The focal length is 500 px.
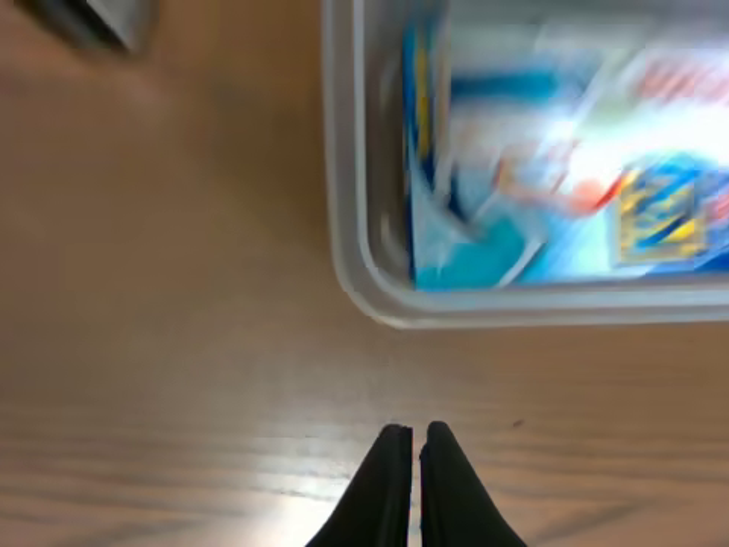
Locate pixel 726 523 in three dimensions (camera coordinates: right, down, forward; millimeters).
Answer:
(178, 123, 226)

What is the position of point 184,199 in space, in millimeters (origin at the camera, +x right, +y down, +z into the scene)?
(-78, -32, 223)

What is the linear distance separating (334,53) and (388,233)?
8.7 cm

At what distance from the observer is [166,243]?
22.2 cm

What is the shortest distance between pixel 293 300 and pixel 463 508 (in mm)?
169

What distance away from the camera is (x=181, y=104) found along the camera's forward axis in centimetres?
22.5

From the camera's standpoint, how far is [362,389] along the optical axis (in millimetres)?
223

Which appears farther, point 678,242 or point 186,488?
point 186,488

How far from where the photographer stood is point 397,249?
0.223 m

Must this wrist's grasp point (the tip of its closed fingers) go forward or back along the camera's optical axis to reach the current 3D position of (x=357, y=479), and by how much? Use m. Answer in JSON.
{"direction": "back", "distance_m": 0.024}

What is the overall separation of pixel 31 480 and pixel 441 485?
0.219 m

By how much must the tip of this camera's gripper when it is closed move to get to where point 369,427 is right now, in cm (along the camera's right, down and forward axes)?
(-0.4, 3.5, 12.7)

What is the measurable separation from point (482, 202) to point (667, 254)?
3.23 inches

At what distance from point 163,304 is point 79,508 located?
0.092 m

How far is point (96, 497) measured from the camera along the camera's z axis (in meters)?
0.217

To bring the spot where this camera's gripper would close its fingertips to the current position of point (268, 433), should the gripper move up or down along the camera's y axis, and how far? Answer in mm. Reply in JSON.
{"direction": "down", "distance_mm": 37}

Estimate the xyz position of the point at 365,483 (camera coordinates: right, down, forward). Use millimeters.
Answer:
(0, 29, 69)

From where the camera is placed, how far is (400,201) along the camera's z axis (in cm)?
22.2

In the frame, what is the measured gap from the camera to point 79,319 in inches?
8.65

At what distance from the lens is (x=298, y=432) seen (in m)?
0.221

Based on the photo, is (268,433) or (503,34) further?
(268,433)

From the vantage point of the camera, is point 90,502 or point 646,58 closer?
point 646,58

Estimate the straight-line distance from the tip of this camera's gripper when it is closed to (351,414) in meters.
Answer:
0.131

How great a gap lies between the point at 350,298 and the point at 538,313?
0.289 ft

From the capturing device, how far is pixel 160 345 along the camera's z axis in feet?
0.723
